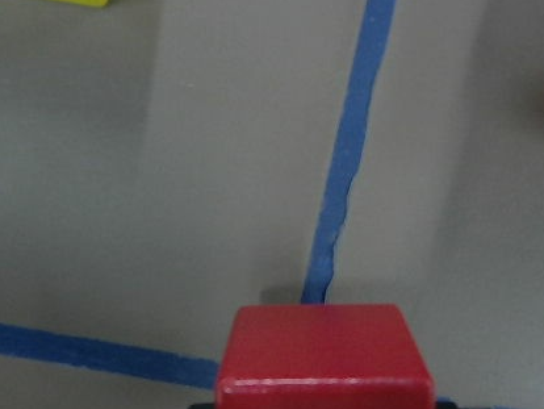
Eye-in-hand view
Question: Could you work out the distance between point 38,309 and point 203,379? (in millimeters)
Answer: Around 58 millimeters.

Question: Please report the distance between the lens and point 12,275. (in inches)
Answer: 7.7 inches from the camera.

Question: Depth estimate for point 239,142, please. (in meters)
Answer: 0.201 meters or so.

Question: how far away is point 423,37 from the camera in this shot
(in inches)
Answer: Estimated at 8.1 inches.

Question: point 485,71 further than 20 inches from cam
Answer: nope

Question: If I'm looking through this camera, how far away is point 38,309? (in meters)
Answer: The camera is 0.196 meters from point 38,309.

